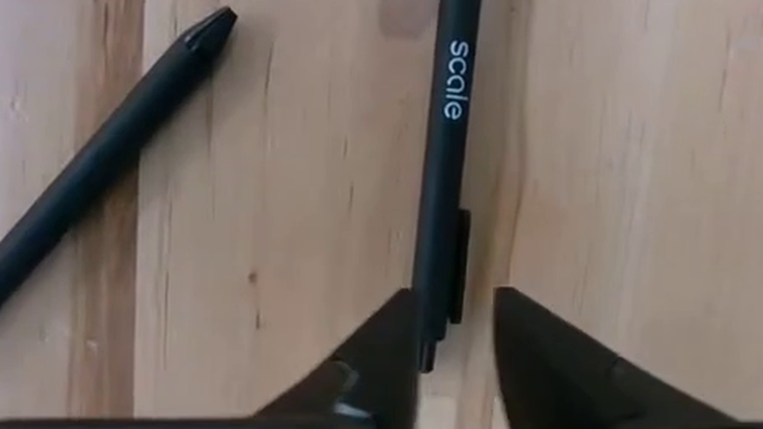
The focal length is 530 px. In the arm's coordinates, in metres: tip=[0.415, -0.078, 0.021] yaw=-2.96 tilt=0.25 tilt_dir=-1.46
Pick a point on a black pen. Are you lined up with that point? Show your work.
Black pen: at (447, 120)
Where the gripper would land: (457, 292)
Offset right in the picture: about -0.003 m
Offset up in the picture: about 0.041 m
Picture right, in the arm's axes = (cos(yaw), sin(yaw)) = (cos(-2.96), sin(-2.96)) = (-0.984, -0.181)
Picture up, in the arm's axes = (-sin(yaw), cos(yaw)) = (0.181, -0.984)
Move = offset right * picture right + offset up * picture up = -0.003 * (-0.984, -0.181) + 0.041 * (0.181, -0.984) = (0.010, -0.040) m
Target = tip + move = (0.415, -0.078) + (0.010, -0.040) = (0.425, -0.118) m
Length of the move = sqrt(0.010^2 + (-0.040)^2) = 0.041 m
Lined up (within 0.02 m)? 0.041 >= 0.02, so no
